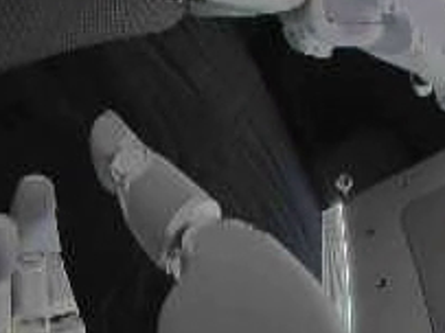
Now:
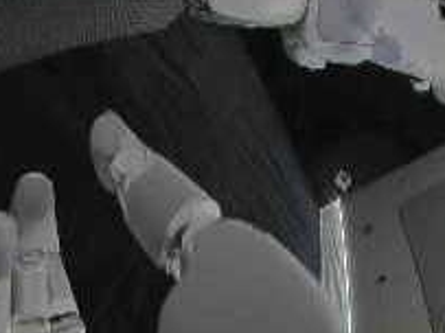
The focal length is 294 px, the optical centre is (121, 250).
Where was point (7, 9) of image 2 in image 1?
[10, 9]
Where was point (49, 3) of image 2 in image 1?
[52, 3]
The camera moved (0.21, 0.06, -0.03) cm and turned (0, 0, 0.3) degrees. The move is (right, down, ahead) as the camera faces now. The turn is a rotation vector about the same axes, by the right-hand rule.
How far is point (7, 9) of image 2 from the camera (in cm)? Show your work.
Same point in image 1: (10, 9)
Lens distortion: too large to triangulate
Depth ≈ 25.3 cm
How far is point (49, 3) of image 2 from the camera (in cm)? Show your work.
Same point in image 1: (52, 3)
Lens distortion: too large to triangulate
Depth ≈ 29.8 cm
